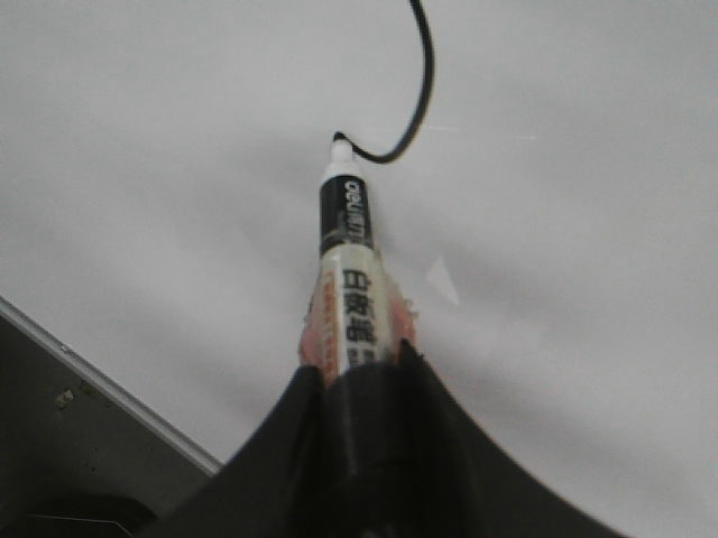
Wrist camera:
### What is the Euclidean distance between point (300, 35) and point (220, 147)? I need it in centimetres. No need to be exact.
About 6 cm.

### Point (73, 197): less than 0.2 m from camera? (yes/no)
No.

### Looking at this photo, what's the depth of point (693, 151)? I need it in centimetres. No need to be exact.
About 13 cm.

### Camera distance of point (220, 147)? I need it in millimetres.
About 204 mm.

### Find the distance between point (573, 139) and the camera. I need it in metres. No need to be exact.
About 0.14 m.

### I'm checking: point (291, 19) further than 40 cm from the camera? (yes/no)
No.

